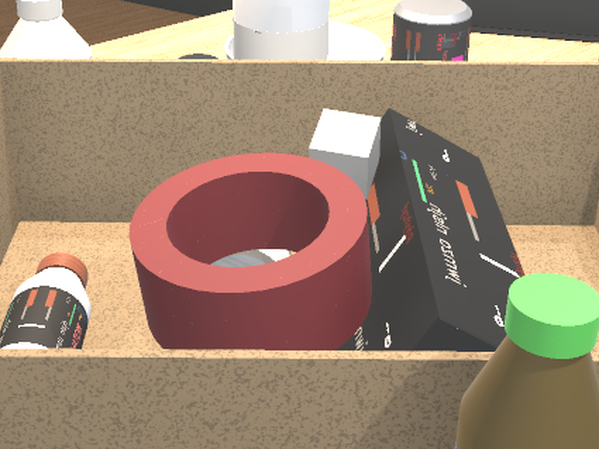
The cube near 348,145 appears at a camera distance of 22 in.
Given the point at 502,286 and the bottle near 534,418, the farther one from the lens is the point at 502,286.
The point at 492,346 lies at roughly 17 in from the camera.
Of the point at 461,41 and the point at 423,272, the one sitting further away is the point at 461,41.
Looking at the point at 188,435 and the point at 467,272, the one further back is the point at 467,272.
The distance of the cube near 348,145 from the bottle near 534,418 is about 10 in.
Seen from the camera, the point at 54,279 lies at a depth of 22 in.
